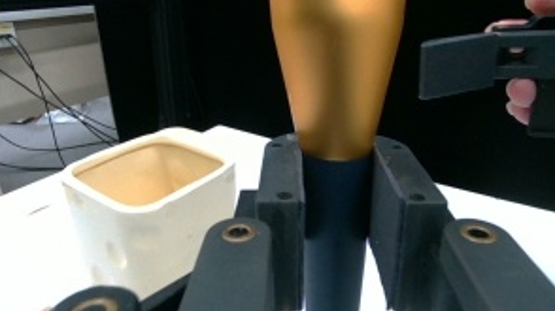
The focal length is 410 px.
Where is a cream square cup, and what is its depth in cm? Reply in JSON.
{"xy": [148, 189], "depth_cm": 29.7}
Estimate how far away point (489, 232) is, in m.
0.06
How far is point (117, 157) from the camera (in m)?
0.28
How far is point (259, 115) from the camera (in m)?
1.32
